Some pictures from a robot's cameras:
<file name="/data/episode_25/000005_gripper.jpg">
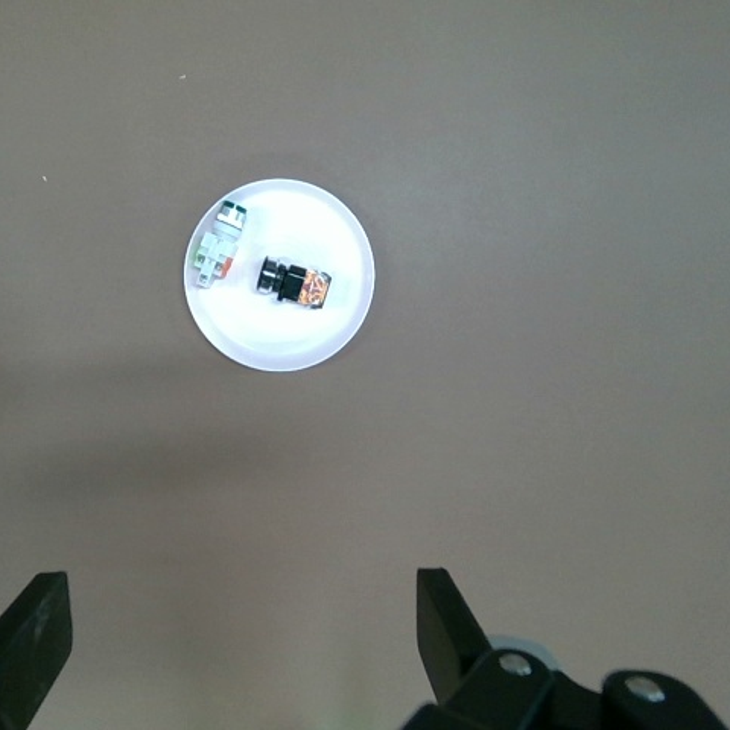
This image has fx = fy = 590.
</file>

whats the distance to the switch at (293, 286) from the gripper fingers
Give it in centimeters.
around 42 cm
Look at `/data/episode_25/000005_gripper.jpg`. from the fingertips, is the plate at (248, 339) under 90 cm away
yes
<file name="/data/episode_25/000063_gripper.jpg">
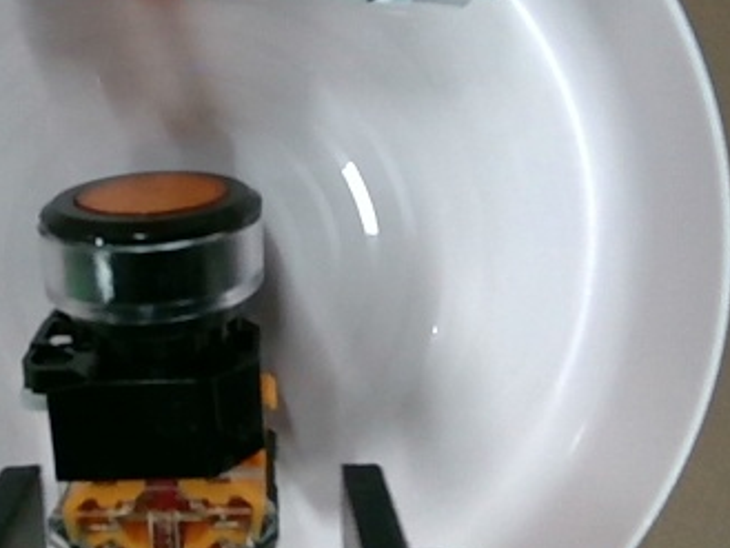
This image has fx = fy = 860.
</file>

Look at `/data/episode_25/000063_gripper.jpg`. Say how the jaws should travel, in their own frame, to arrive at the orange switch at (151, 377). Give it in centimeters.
0 cm to the left; 4 cm up; 3 cm back
